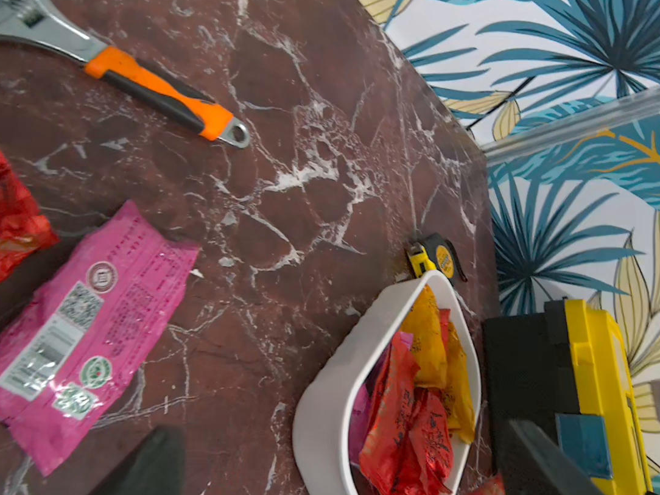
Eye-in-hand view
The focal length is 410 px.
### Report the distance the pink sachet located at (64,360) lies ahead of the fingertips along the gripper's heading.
Around 78 mm

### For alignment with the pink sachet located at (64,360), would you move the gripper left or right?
Left

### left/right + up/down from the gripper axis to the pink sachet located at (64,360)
Left: 129 mm; down: 57 mm

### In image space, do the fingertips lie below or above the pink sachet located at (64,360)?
Below

